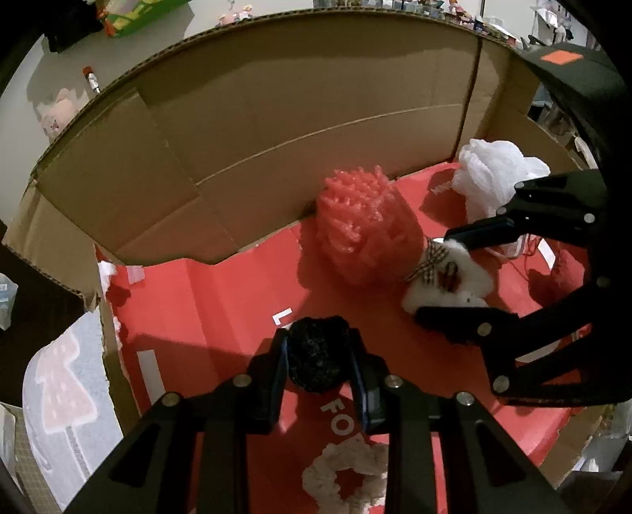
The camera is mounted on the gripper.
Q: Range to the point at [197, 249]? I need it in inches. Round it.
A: Roughly 6 in.
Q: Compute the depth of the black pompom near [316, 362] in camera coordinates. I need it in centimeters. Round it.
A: That's 10 cm.
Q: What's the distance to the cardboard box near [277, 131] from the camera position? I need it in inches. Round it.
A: It's about 4 in away.
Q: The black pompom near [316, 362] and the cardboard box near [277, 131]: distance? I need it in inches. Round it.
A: approx 4 in
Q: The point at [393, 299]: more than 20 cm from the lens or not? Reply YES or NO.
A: NO
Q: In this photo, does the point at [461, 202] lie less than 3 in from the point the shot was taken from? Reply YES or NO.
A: NO
